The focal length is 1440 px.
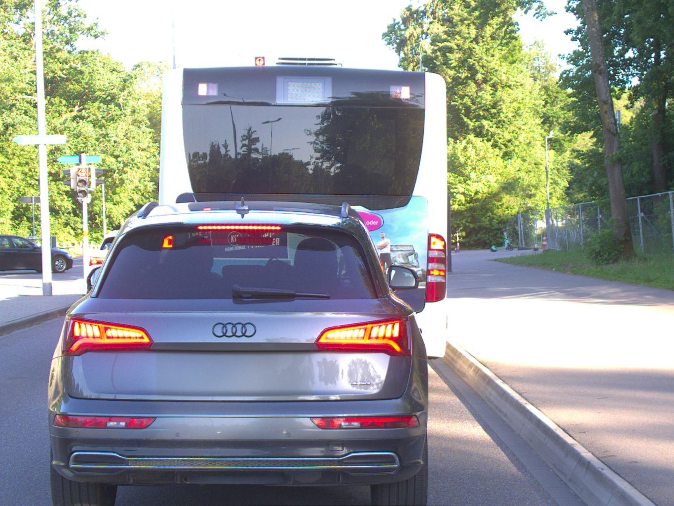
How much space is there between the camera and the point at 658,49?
1864 inches

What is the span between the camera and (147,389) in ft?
21.7

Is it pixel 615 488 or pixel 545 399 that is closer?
pixel 615 488

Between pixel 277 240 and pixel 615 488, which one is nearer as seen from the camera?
pixel 277 240

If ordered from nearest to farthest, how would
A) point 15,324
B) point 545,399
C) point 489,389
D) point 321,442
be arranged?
point 321,442 < point 545,399 < point 489,389 < point 15,324

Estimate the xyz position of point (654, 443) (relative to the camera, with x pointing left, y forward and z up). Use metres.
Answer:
(-1.97, 8.97, -1.17)

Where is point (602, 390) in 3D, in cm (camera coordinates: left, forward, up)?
(-216, 1177, -111)

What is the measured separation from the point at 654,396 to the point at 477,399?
1.88 metres

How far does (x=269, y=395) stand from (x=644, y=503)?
202 cm

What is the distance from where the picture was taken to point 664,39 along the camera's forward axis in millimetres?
47609

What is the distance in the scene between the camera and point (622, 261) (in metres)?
38.8

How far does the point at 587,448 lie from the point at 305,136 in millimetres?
4404

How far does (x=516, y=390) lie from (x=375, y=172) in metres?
2.19

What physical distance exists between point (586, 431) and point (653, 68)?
1566 inches

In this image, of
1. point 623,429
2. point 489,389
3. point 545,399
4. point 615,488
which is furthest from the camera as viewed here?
point 489,389

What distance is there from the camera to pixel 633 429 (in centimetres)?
962

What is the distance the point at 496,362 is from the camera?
14.4 m

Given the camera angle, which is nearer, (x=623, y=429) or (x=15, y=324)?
(x=623, y=429)

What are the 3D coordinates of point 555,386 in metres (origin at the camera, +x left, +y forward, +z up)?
(-1.86, 12.27, -1.13)

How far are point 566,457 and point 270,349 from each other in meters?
3.16

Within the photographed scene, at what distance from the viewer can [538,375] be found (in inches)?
510

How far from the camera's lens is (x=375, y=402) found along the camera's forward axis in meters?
6.61

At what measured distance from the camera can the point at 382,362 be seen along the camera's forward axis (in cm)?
667
